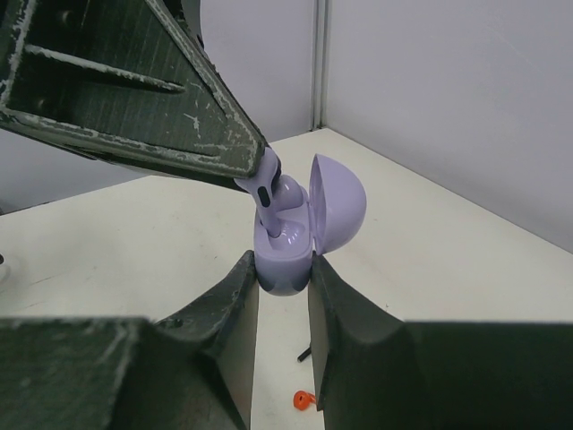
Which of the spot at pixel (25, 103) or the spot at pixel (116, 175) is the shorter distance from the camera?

The spot at pixel (25, 103).

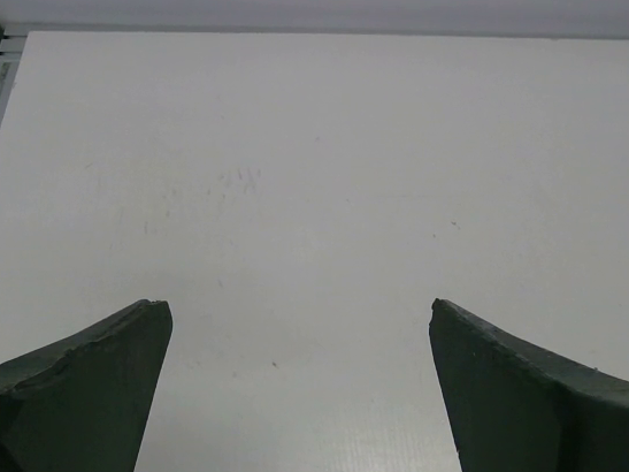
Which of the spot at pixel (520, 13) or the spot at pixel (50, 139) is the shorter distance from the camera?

The spot at pixel (50, 139).

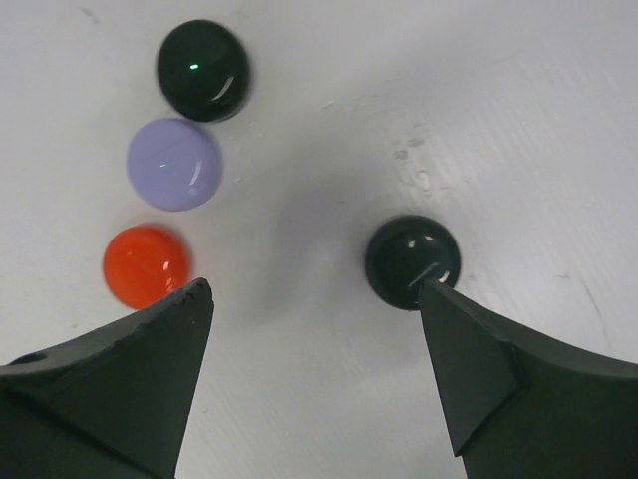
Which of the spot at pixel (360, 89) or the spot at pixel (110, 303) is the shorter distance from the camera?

The spot at pixel (360, 89).

